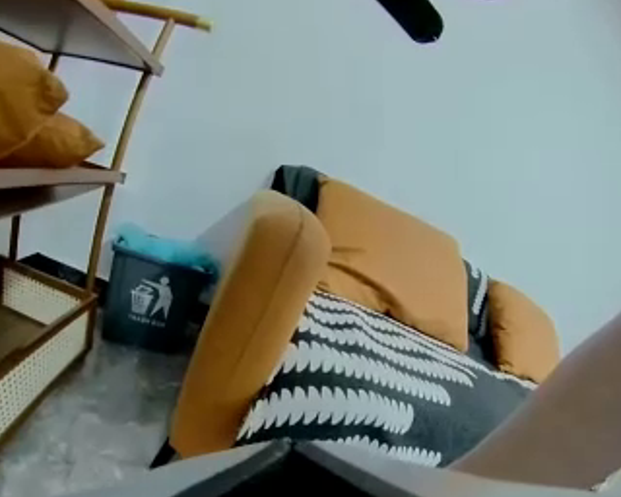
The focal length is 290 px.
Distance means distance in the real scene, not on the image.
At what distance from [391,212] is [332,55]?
0.548 meters

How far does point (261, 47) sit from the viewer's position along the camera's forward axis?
32.23 inches

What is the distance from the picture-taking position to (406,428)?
1.054 ft

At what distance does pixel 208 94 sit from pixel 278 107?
8.18 inches

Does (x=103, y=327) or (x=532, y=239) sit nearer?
(x=103, y=327)

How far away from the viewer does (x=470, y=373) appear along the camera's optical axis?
502mm

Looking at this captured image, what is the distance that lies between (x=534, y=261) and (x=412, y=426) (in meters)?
1.189

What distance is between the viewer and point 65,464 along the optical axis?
32.1 centimetres

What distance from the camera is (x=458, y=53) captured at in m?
0.953

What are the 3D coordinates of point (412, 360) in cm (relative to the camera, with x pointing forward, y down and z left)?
(44.0, 17.7, -16.8)

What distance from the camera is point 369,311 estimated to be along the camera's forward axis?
22.92 inches

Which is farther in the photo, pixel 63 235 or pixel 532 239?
pixel 532 239

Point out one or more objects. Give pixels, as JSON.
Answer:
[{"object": "orange sofa", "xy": [253, 303]}]

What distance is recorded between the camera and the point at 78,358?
53.9 centimetres

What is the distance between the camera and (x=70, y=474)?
12.26 inches

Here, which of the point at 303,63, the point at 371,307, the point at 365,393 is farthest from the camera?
the point at 303,63

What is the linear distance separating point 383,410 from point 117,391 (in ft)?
2.012

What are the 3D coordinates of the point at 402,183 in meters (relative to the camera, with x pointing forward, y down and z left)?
(0.968, -0.220, -0.305)
